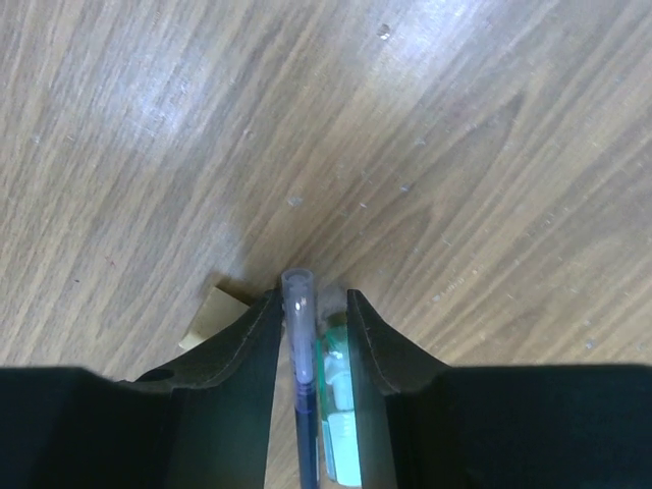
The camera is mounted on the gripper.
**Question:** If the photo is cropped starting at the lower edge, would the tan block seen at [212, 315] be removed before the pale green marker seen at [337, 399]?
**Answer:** no

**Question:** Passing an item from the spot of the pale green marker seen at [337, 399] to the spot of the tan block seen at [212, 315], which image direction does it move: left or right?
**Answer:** left

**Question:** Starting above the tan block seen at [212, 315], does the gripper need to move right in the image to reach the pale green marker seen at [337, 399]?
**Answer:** yes

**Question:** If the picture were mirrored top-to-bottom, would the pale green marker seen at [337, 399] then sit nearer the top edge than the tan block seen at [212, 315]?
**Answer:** yes

